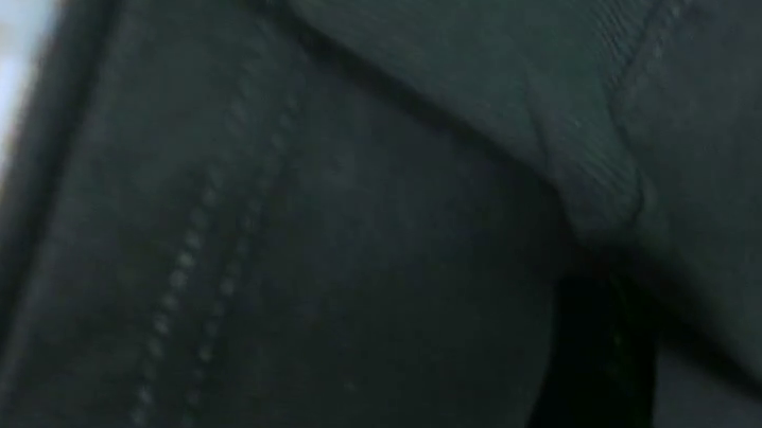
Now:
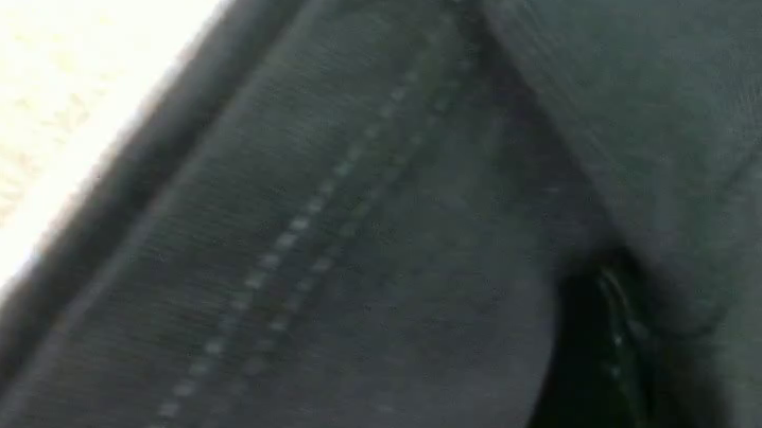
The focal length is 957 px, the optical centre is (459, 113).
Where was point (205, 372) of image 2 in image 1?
[144, 422]
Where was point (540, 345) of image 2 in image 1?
[480, 286]
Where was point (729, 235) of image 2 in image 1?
[644, 120]
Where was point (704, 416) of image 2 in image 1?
[679, 293]
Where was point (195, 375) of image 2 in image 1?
[138, 425]
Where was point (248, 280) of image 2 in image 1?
[156, 325]
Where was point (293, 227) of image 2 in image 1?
[181, 263]
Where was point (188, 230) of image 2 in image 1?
[71, 304]
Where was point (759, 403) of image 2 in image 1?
[733, 262]
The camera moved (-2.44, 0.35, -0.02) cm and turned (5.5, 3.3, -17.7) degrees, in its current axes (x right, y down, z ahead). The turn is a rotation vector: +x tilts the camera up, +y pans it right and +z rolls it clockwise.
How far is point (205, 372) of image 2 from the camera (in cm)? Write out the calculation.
Match in image 1: (144, 422)
Lens distortion: small
Corrected for the turn = (144, 422) rotated by (-5.5, -3.3, 17.7) degrees = (-28, 407)
Parallax in x = -28 - 205 = -233 px
Pixels from centre = -28 - 459 = -487 px
Depth = (focal length * move right - pixels from centre * move ahead) / parallax = (957 * (-2.44) - (-487) * (-0.02)) / (-233) = (-2335.08 - 9.74) / (-233) = -2344.82 / (-233) = 10.1 cm
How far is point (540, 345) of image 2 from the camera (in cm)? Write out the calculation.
Match in image 1: (480, 286)
Lens distortion: small
Corrected for the turn = (480, 286) rotated by (-5.5, -3.3, 17.7) degrees = (356, 371)
Parallax in x = 356 - 540 = -184 px
Pixels from centre = 356 - 459 = -103 px
Depth = (focal length * move right - pixels from centre * move ahead) / parallax = (957 * (-2.44) - (-103) * (-0.02)) / (-184) = (-2335.08 - 2.06) / (-184) = -2337.14 / (-184) = 12.7 cm
